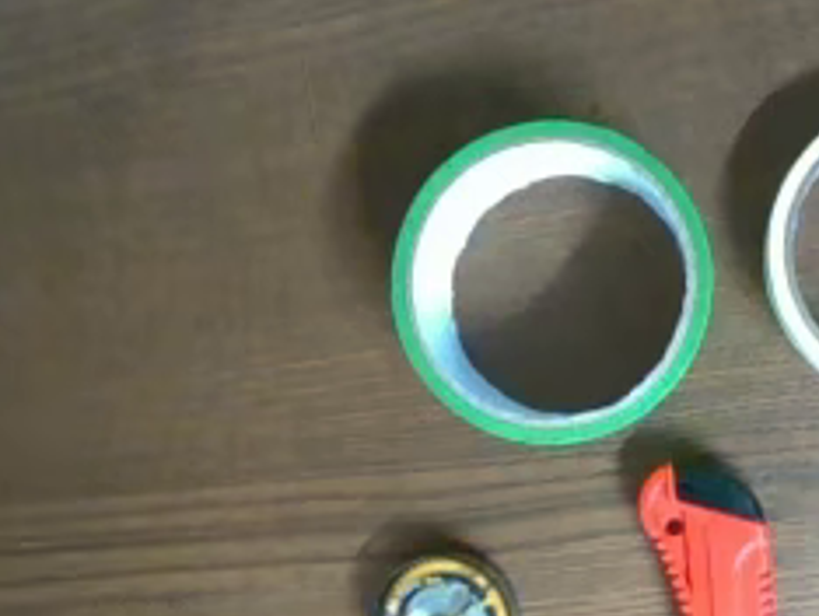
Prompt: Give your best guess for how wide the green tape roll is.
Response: 0.088 m

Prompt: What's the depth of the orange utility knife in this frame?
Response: 0.338 m

